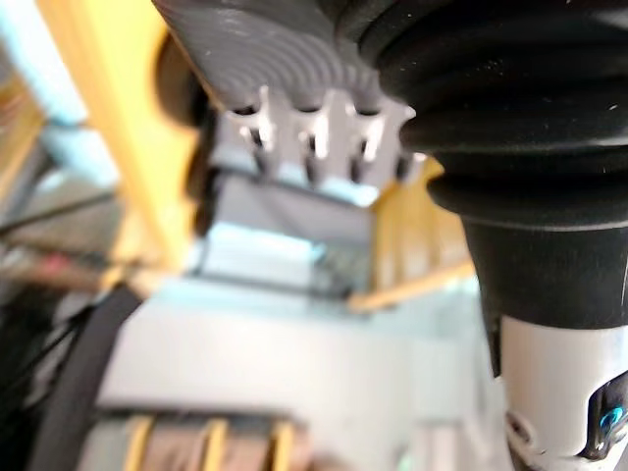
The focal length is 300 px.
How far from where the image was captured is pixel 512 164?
0.062 meters

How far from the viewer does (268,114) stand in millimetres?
110

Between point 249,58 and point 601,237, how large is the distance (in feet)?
0.322

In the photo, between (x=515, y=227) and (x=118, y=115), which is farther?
(x=118, y=115)

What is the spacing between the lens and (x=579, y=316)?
0.073m

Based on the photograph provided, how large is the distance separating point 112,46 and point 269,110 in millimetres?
252

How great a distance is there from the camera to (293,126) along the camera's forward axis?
0.117 m

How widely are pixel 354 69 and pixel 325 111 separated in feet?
0.088

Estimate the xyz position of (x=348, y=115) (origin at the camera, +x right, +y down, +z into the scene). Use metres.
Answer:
(0.009, -0.047, 0.109)

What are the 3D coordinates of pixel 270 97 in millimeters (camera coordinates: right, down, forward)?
(-18, -50, 101)

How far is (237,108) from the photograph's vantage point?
4.22 inches

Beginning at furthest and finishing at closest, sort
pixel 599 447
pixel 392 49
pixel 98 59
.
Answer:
pixel 98 59 > pixel 599 447 > pixel 392 49

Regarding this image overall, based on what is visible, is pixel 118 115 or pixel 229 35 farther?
pixel 118 115

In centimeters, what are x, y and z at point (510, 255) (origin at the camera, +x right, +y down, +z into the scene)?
(4.8, 0.3, 7.6)

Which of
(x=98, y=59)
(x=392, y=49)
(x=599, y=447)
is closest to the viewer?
(x=392, y=49)

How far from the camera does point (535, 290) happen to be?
0.250 ft

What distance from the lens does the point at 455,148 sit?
0.063 meters

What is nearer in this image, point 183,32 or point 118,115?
point 183,32

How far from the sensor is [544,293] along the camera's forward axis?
0.075 metres

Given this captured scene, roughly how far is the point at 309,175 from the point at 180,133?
41.9 cm

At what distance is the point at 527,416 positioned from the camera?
0.291ft

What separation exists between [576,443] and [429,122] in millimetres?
98
